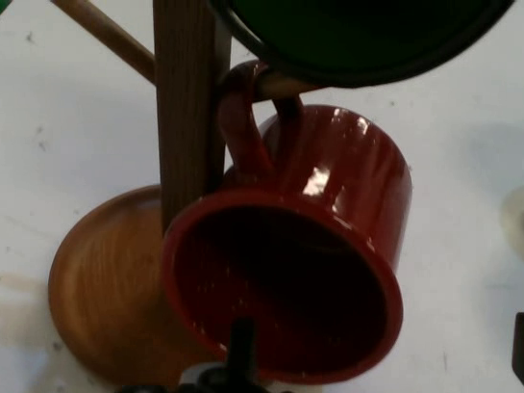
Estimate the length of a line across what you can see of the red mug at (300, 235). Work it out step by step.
Real size ≈ 7.4 cm
Opposite edges: (202, 198), (395, 271)
Apparent size = √((395 − 202)² + (271 − 198)²) = 206 px
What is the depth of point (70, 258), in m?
0.318
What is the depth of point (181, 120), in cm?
23.0
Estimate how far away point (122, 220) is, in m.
0.344
